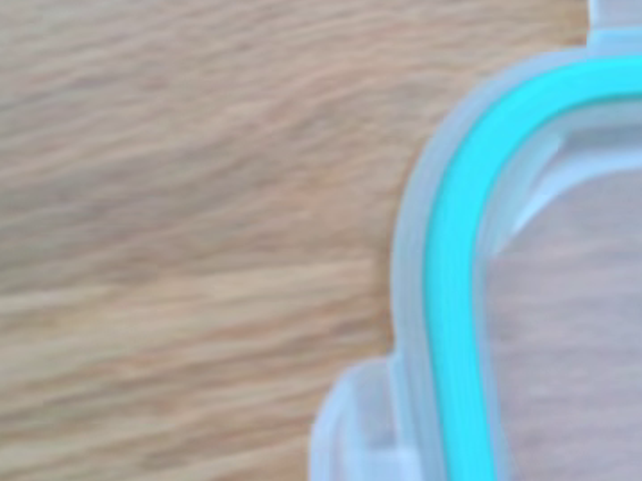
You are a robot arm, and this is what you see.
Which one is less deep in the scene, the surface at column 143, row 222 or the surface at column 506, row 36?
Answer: The surface at column 143, row 222 is in front.
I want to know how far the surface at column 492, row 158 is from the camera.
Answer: 15.6 cm.
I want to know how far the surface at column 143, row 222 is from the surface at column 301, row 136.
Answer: It comes to 2.5 cm.
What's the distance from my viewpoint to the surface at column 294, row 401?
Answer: Roughly 14.6 cm from the viewpoint.
